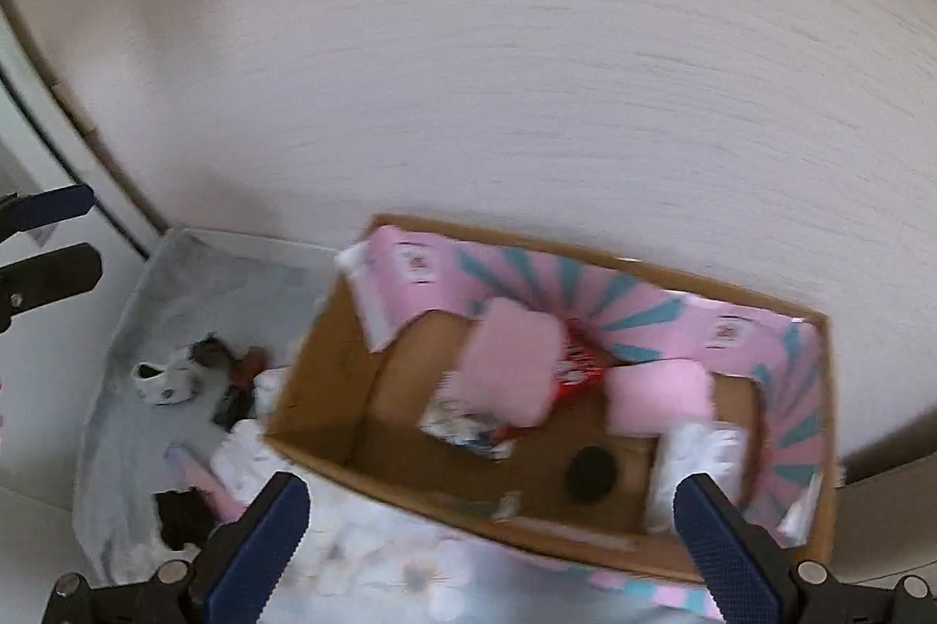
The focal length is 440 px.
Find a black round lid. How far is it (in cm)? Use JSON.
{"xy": [591, 474], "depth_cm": 26.8}
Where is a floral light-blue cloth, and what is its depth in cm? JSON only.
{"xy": [402, 615], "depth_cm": 23.6}
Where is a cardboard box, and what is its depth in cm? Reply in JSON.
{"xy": [338, 409], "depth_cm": 28.6}
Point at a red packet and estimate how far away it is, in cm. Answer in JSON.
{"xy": [579, 363], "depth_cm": 29.3}
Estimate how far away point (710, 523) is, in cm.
8.1
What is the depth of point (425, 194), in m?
0.281
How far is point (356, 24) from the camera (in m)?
0.178
